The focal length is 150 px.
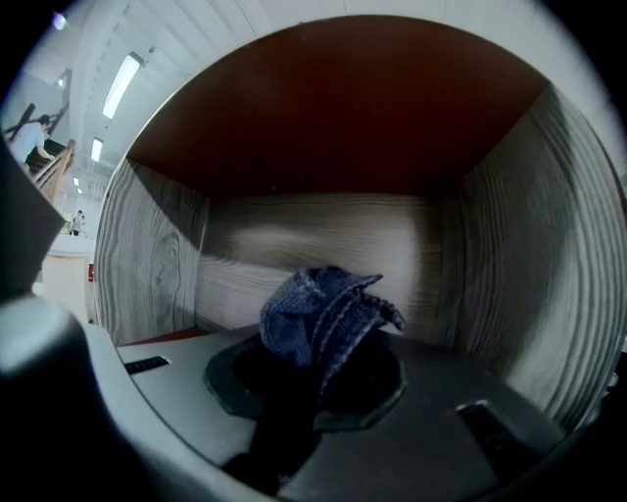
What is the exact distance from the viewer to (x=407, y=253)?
124mm

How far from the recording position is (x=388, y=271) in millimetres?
127

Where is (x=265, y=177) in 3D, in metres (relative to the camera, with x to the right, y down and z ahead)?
(-0.047, -0.071, 0.140)

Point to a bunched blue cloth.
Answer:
(328, 314)

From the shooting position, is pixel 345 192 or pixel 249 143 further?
pixel 345 192

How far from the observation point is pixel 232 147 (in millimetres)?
95

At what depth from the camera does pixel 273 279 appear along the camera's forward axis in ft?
0.52

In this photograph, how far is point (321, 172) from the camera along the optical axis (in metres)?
0.12

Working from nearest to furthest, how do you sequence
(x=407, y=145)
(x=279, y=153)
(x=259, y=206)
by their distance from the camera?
(x=407, y=145) < (x=279, y=153) < (x=259, y=206)

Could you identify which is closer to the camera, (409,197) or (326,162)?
(326,162)

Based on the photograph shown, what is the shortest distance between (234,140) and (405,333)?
0.708 ft

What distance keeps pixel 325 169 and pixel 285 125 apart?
51 mm

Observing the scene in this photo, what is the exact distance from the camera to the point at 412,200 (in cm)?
12.7

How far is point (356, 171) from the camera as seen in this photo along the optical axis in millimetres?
112

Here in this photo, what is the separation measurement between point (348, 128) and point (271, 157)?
2.53 inches

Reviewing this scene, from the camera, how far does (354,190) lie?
0.14 metres

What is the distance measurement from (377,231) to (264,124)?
12.7cm

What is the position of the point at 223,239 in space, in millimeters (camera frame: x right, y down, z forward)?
(-123, -11, 189)
